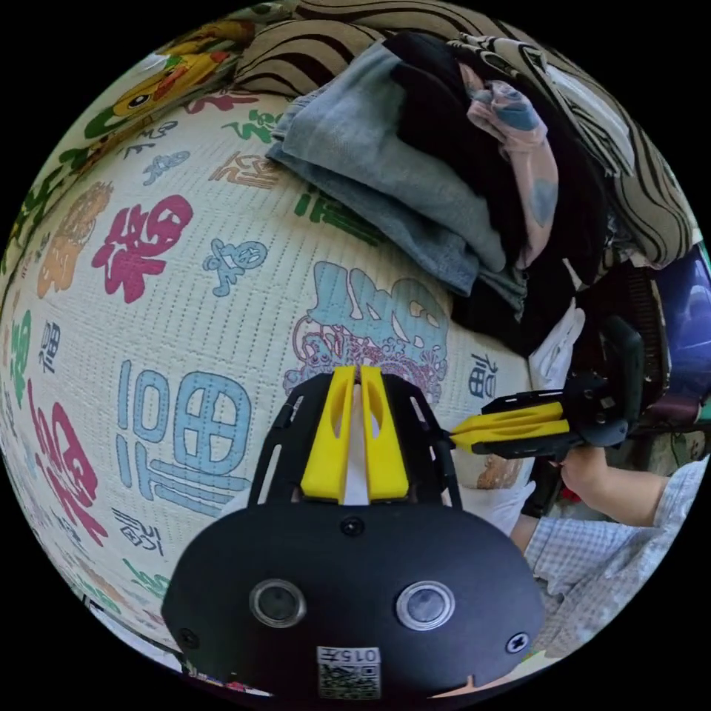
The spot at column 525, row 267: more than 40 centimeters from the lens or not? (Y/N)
N.
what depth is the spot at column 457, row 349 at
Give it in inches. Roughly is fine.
8 inches.
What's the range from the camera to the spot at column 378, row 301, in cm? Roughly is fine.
18 centimeters.
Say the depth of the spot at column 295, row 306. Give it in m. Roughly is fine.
0.15 meters.
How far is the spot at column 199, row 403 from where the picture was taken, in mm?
120 millimeters.
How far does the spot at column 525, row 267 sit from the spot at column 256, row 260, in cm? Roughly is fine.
31 centimeters.
